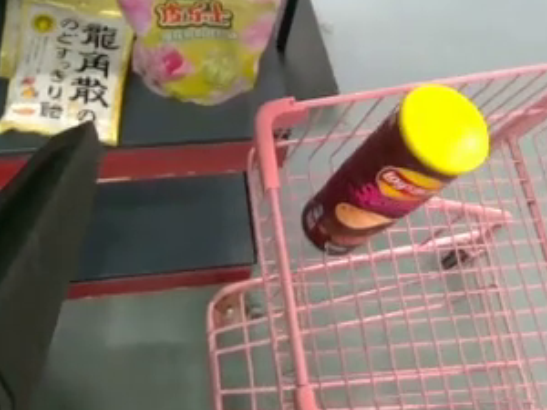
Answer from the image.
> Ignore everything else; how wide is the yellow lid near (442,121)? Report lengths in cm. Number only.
6.9
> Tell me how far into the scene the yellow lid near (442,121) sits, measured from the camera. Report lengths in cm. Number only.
41.4
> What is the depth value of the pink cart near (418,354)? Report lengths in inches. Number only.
45.8
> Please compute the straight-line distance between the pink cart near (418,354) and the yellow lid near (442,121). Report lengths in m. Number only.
0.861
